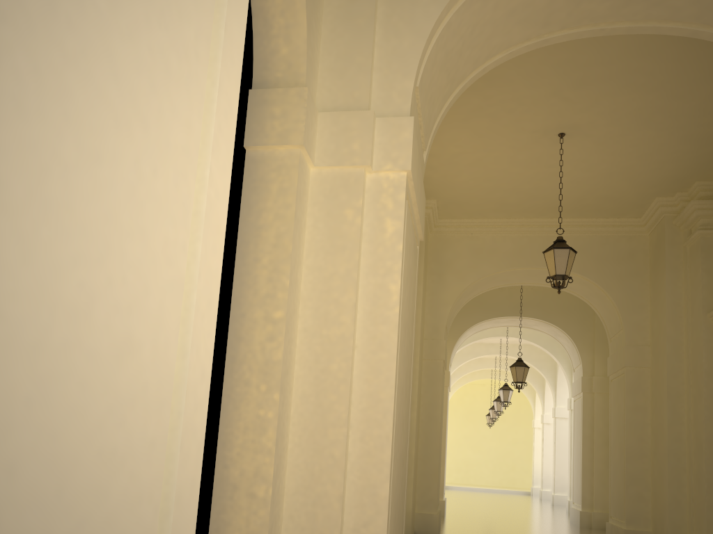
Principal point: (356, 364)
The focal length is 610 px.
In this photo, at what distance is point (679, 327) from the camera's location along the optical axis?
1111 centimetres

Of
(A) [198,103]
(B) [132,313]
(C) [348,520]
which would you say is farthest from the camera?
(C) [348,520]

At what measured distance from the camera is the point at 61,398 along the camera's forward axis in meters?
0.75

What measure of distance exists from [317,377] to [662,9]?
4.61 m

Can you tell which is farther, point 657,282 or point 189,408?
point 657,282

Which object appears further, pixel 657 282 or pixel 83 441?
pixel 657 282

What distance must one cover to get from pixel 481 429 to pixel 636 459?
1056 inches

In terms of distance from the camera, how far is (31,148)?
0.68 meters

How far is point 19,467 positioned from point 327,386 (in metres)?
3.55

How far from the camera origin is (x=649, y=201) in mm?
11531

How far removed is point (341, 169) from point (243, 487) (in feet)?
7.79

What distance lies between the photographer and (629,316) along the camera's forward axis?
12.3 m

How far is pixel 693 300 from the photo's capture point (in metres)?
10.8

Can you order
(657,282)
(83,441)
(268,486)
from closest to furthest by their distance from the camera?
(83,441)
(268,486)
(657,282)

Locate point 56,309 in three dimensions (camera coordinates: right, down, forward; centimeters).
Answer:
(-36, -7, 73)

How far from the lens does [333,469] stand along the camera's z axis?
4.13 metres

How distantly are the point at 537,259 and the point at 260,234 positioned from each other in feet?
32.0

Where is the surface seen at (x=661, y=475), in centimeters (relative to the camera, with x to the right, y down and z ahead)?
(556, 204, 1112)

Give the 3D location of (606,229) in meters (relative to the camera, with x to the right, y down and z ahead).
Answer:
(5.11, -2.77, 12.49)

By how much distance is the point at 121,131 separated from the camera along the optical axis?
85 centimetres

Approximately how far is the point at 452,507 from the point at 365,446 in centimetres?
1677

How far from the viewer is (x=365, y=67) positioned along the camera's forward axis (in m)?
4.57

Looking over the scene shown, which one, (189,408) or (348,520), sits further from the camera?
(348,520)
